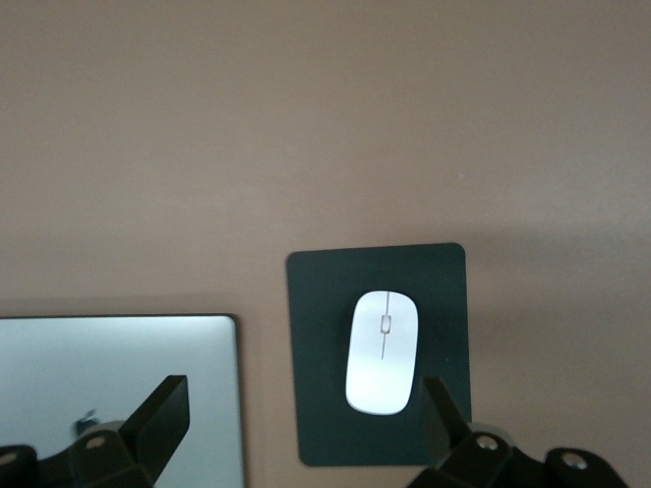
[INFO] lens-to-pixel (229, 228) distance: 368 millimetres
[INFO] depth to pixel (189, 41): 361 millimetres
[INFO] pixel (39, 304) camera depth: 384 millimetres
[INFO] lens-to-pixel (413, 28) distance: 347 millimetres
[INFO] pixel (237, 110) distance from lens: 361 millimetres
